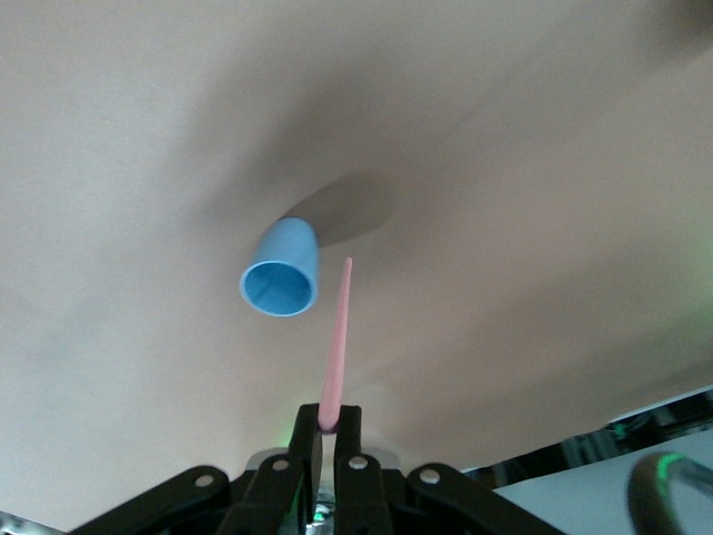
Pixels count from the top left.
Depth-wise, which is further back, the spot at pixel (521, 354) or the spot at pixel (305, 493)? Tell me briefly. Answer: The spot at pixel (521, 354), it's more distant.
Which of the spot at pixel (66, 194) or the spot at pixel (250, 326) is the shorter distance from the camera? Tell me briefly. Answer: The spot at pixel (66, 194), I think.
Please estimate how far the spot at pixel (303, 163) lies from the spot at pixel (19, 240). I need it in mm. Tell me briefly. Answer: Just about 382 mm.
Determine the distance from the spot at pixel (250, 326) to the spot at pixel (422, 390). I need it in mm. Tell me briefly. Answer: Best guess: 304 mm.
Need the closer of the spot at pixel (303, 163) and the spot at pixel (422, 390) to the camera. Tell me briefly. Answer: I'd say the spot at pixel (303, 163).
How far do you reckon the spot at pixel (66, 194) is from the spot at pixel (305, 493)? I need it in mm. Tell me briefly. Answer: It's about 519 mm.
